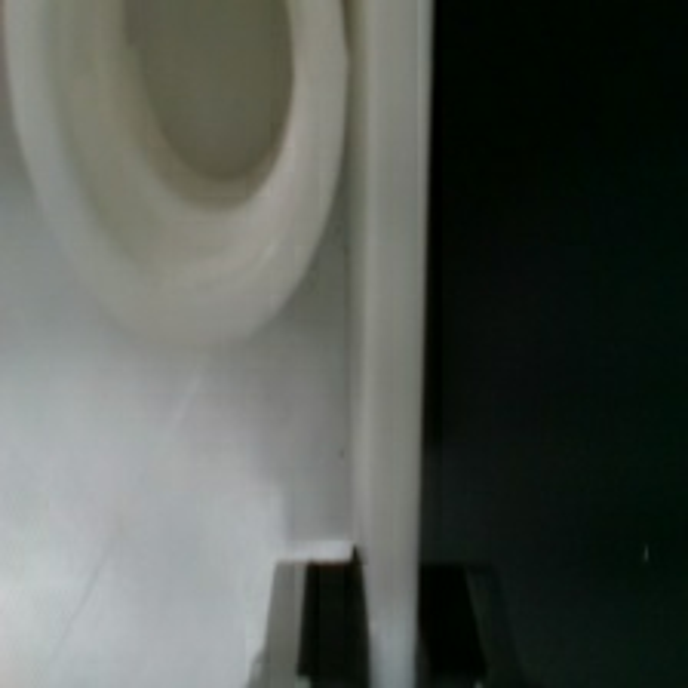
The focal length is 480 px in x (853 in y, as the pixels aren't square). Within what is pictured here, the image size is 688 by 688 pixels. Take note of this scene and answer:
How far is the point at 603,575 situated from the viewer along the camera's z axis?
4.78 inches
